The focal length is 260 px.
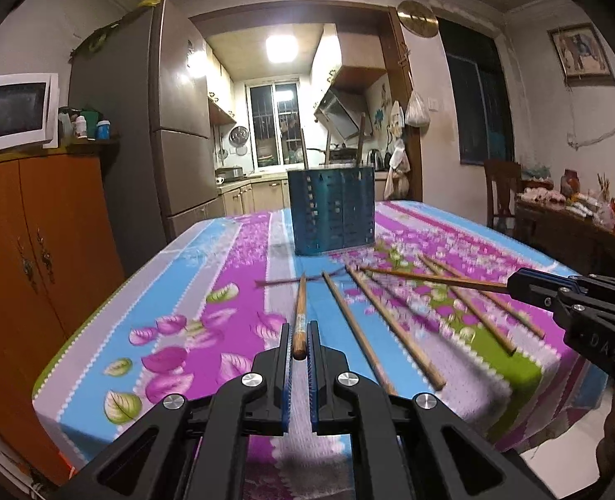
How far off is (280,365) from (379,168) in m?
2.232

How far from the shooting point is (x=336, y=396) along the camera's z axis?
7.4 centimetres

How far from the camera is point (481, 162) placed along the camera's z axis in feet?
5.310

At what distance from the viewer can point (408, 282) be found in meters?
0.307

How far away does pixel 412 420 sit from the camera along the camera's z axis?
60mm

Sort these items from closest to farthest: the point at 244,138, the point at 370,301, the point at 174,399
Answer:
the point at 174,399 < the point at 370,301 < the point at 244,138

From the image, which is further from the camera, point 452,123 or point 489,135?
point 489,135

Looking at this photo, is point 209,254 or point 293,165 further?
point 293,165

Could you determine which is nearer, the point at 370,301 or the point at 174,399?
the point at 174,399

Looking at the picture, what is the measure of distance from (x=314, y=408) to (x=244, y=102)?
13.064 feet

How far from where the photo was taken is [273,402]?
0.231 feet

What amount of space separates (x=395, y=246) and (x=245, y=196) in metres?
2.512

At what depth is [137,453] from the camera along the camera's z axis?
0.041m

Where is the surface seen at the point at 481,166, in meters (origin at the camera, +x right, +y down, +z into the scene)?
(1.378, -0.675, 1.601)

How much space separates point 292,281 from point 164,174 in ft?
2.597

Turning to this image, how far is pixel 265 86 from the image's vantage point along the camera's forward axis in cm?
326.6

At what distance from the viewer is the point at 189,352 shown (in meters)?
0.207

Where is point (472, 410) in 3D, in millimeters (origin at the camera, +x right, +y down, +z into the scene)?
(114, 107, 121)

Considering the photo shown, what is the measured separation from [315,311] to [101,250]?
2.956 ft

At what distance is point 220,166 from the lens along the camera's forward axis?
11.067 ft

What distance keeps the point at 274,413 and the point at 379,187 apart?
1.947 metres

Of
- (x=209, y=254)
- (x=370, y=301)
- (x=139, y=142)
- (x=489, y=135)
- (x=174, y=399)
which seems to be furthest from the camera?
(x=489, y=135)

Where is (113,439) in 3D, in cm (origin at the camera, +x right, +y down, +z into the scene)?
(-13.8, 13.4, 10.3)
